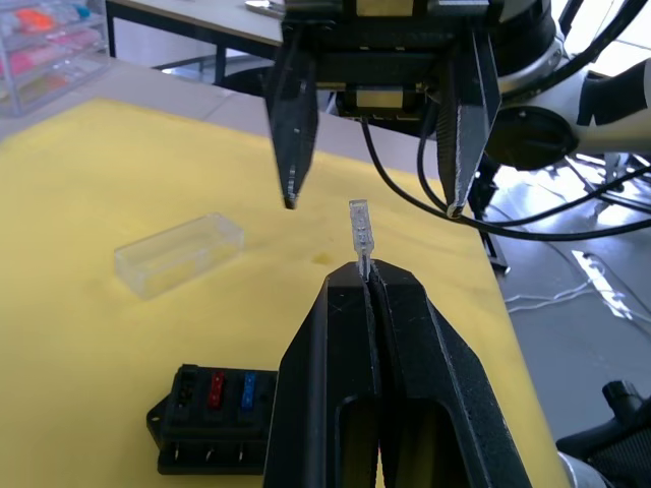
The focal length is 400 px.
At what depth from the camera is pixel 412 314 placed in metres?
0.07

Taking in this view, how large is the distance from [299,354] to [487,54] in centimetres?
11.6

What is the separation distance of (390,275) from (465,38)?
0.10 m

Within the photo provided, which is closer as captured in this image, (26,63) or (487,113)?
(487,113)

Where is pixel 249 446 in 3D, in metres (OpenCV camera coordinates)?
(-0.036, 0.099, 0.188)

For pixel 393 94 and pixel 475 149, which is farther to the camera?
pixel 393 94

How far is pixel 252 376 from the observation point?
0.666 ft

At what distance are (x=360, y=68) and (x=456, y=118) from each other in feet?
0.16

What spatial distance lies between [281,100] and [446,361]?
9.9cm

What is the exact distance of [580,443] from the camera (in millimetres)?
605

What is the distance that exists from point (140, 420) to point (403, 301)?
0.628ft

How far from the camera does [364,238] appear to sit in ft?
0.31

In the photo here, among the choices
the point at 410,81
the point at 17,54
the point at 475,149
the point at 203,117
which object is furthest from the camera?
the point at 203,117

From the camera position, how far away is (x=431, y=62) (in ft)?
0.47

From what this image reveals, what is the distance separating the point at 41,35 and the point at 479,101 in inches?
23.58

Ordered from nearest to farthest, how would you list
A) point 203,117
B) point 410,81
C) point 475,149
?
point 475,149 → point 410,81 → point 203,117

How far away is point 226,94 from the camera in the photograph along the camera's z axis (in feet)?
2.33

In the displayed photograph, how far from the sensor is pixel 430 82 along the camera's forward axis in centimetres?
15.0

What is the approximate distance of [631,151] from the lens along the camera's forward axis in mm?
271

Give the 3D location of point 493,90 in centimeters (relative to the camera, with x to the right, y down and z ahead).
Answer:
(5.2, -4.6, 12.3)

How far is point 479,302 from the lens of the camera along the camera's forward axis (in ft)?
1.13

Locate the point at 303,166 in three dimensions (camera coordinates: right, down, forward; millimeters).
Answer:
(-7, -24, 132)

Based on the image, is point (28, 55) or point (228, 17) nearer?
point (28, 55)
